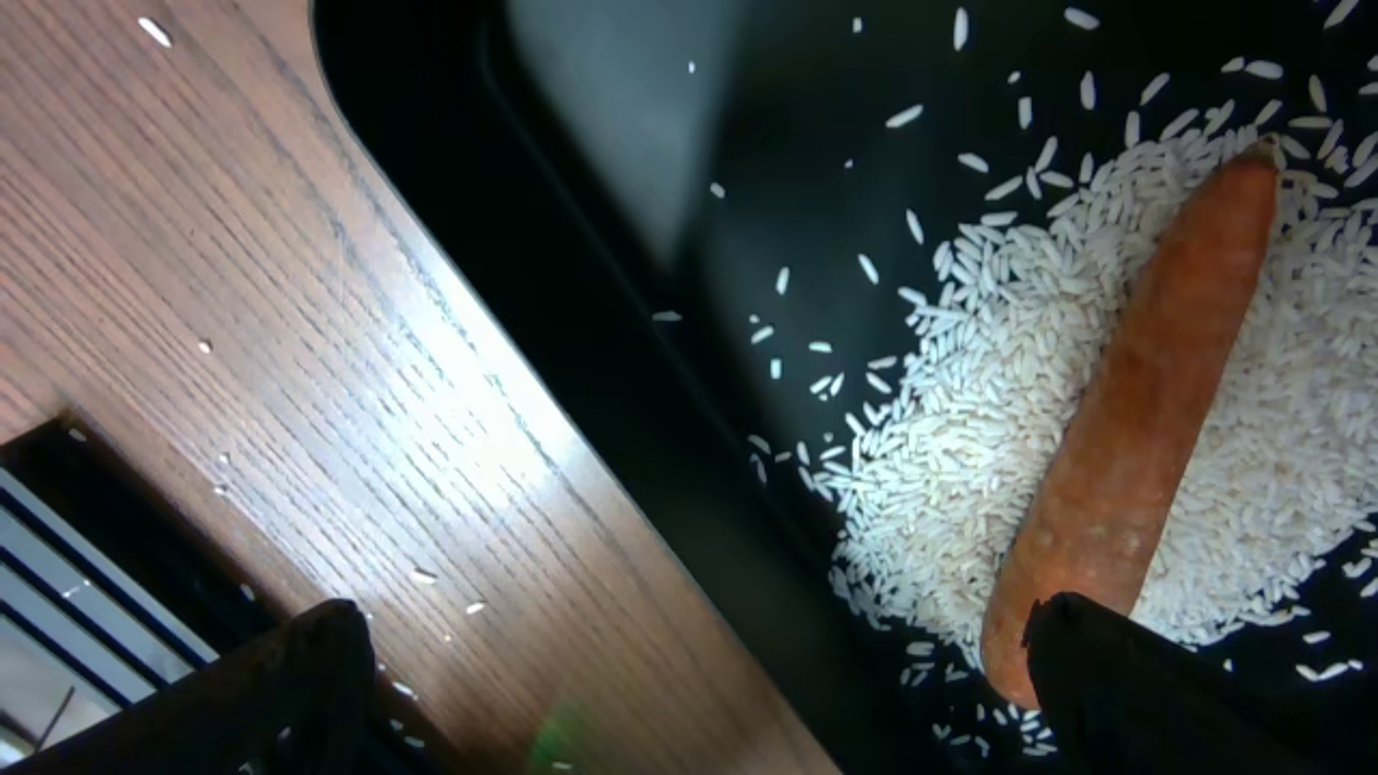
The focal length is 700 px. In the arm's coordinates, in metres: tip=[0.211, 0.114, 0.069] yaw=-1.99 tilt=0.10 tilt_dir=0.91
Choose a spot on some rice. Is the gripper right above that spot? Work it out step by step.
Rice: at (1292, 399)
Spot straight below the gripper: (725, 389)
Offset right in the picture ≈ 0.124 m
Offset up in the picture ≈ 0.006 m
Picture right, in the arm's axes = (cos(yaw), sin(yaw)) = (cos(-1.99), sin(-1.99)) = (-0.407, -0.913)
Picture up, in the arm's axes = (-sin(yaw), cos(yaw)) = (0.913, -0.407)
Move = offset right * picture right + offset up * picture up = 0.124 * (-0.407, -0.913) + 0.006 * (0.913, -0.407) = (-0.045, -0.116) m
Goal = tip + move = (0.211, 0.114) + (-0.045, -0.116) = (0.166, -0.002) m
Length of the move = sqrt((-0.045)^2 + (-0.116)^2) = 0.124 m
Lined up (within 0.02 m)? 0.124 >= 0.02, so no
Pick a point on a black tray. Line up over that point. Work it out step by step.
Black tray: at (644, 237)
Spot straight below the gripper: (725, 389)
Offset right in the picture ≈ -0.018 m
Offset up in the picture ≈ 0.036 m
Picture right, in the arm's axes = (cos(yaw), sin(yaw)) = (cos(-1.99), sin(-1.99)) = (-0.407, -0.913)
Picture up, in the arm's axes = (-sin(yaw), cos(yaw)) = (0.913, -0.407)
Move = offset right * picture right + offset up * picture up = -0.018 * (-0.407, -0.913) + 0.036 * (0.913, -0.407) = (0.040, 0.002) m
Goal = tip + move = (0.211, 0.114) + (0.040, 0.002) = (0.251, 0.116) m
Length of the move = sqrt(0.040^2 + 0.002^2) = 0.040 m
Already lined up (within 0.02 m)? 0.040 >= 0.02, so no
